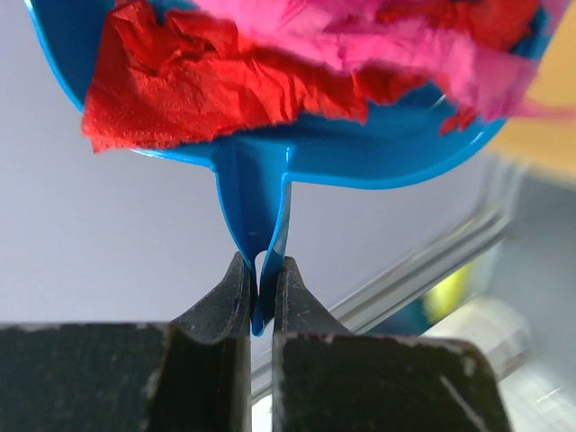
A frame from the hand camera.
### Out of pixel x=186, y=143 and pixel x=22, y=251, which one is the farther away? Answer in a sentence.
In terms of distance to the camera, between pixel x=186, y=143 and pixel x=22, y=251 the larger belongs to pixel x=22, y=251.

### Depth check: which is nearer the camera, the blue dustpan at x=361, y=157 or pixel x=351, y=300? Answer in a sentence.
Between pixel x=351, y=300 and the blue dustpan at x=361, y=157, the nearer to the camera turns out to be the blue dustpan at x=361, y=157.

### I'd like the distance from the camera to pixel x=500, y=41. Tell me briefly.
The range from the camera to pixel x=500, y=41 is 7 cm.

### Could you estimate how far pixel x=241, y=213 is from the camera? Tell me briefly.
Measured from the camera, pixel x=241, y=213 is 11 cm away.

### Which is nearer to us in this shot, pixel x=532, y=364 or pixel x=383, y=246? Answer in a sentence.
Between pixel x=383, y=246 and pixel x=532, y=364, the nearer to the camera turns out to be pixel x=383, y=246.

